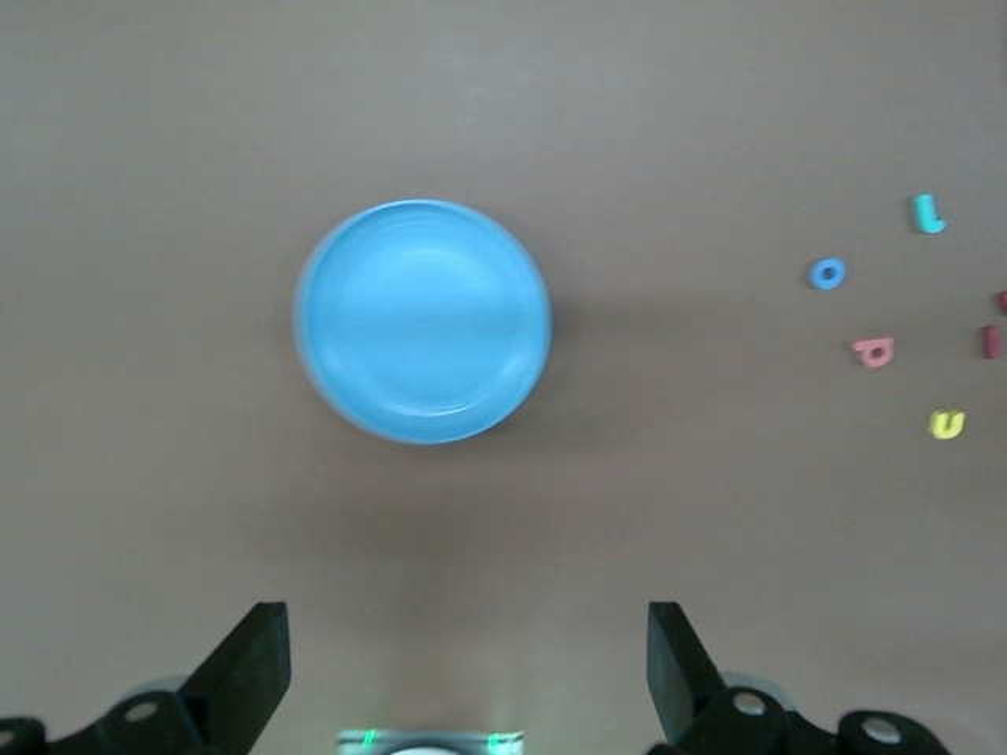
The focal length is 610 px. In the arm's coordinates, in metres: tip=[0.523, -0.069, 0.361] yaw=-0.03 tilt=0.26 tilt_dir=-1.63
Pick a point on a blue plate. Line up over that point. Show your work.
Blue plate: pixel (420, 307)
Spot straight below the gripper: (497, 313)
Gap right in the picture ≈ -0.062 m
Gap up in the picture ≈ 0.006 m
Picture right, in the arm's axes = (cos(yaw), sin(yaw)) = (cos(-0.03), sin(-0.03)) = (1.000, -0.030)
Picture up, in the arm's axes = (-sin(yaw), cos(yaw)) = (0.030, 1.000)
Move = gap right × picture right + gap up × picture up = -0.062 × (1.000, -0.030) + 0.006 × (0.030, 1.000) = (-0.062, 0.008) m
New position = tip + move = (0.523, -0.069) + (-0.062, 0.008) = (0.461, -0.061) m
Length of the move = √((-0.062)² + 0.008²) = 0.063 m
Already lined up (within 0.02 m)? 0.063 ≥ 0.02, so no
